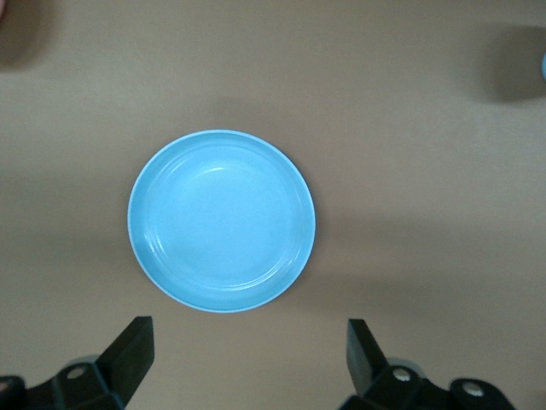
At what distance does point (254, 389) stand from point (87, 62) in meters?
0.42

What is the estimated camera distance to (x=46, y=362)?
0.40 metres

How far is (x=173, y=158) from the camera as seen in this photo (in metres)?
0.34

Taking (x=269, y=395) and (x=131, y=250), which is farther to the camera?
(x=269, y=395)

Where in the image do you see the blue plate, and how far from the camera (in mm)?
(221, 219), 366 mm

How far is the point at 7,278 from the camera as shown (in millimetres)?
386

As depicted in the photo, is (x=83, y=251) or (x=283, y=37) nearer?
(x=283, y=37)

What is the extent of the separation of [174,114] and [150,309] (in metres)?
0.23

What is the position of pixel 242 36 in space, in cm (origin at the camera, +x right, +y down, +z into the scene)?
(-3.4, -17.7, 34.2)

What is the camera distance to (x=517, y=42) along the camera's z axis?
0.34 meters

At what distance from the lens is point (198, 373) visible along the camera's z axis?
405 millimetres

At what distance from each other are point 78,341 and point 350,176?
0.38m

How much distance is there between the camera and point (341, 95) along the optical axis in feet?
1.15

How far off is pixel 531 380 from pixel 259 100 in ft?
1.54

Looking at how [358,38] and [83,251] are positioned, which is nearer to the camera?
[358,38]

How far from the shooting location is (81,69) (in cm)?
34.8

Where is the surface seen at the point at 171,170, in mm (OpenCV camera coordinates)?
(-109, -38, 350)

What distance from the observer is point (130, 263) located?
382mm
